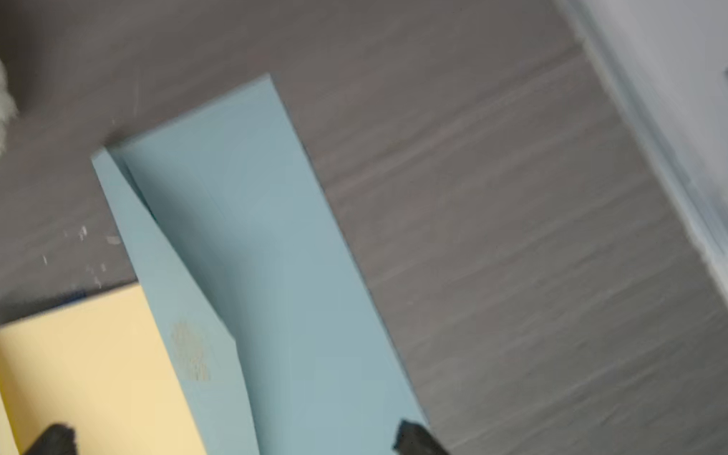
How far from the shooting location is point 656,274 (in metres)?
0.302

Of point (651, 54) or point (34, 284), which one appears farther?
point (651, 54)

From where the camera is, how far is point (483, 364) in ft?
0.924

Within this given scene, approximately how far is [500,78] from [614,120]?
64mm

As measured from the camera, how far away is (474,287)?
28.2 centimetres

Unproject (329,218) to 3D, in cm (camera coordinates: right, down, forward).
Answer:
(-2.1, -0.5, 26.7)

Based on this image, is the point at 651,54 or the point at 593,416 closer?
the point at 593,416

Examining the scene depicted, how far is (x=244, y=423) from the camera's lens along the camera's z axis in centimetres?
25.3

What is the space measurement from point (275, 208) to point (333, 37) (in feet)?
0.321

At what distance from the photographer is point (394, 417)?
0.271 metres

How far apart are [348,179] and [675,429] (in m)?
0.199

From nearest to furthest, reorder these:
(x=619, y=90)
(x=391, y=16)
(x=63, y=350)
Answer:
(x=63, y=350) → (x=391, y=16) → (x=619, y=90)

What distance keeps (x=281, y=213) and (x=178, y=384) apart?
0.329 feet

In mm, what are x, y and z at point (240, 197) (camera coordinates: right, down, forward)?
(-69, -15, 258)

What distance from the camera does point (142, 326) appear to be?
0.798ft

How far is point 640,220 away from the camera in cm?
30.2

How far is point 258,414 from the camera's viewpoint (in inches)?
10.11

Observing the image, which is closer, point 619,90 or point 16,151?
point 16,151

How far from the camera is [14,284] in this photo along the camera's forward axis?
234mm

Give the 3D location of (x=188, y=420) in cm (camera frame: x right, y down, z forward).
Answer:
(-9.3, 9.4, 24.8)

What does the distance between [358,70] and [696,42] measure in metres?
0.204

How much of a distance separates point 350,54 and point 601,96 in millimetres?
140

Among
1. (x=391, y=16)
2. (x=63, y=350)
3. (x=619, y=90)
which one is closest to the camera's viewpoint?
(x=63, y=350)
